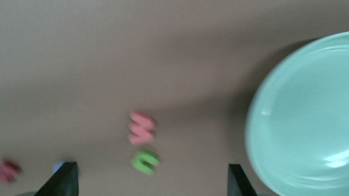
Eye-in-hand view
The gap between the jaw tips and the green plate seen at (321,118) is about 21 centimetres.
